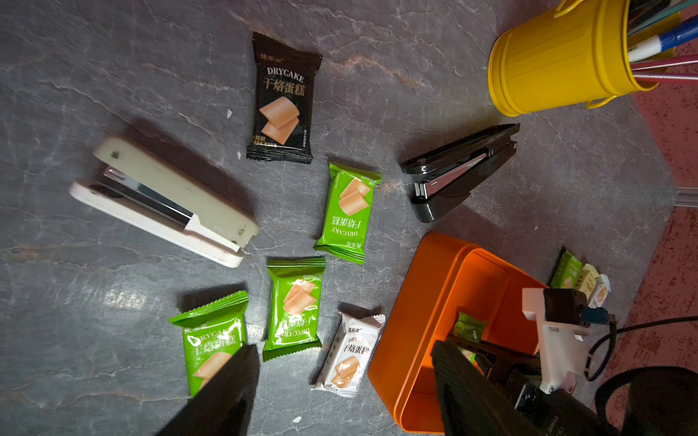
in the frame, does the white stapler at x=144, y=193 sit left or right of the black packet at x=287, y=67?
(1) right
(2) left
2
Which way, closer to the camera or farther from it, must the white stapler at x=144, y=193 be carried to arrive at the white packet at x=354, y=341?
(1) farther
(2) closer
1
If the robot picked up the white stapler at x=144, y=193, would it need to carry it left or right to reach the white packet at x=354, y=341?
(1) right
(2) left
1
